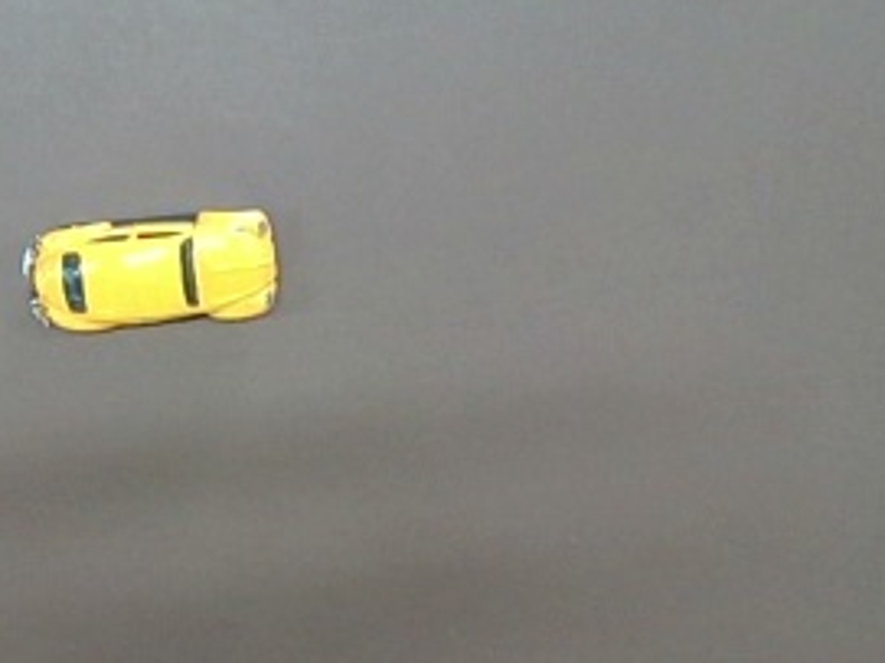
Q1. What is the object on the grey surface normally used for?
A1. Playing with or displaying

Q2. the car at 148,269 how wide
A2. 4.5 cm.

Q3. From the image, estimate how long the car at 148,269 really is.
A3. 10.6 cm.

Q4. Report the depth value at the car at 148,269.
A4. 54.3 cm.

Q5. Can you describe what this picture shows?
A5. A small toy vehicle is seen from above on a plain grey surface, with nothing else around it.

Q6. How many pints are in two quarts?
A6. 4 pints

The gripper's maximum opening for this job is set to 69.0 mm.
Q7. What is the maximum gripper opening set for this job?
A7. 69.0 mm

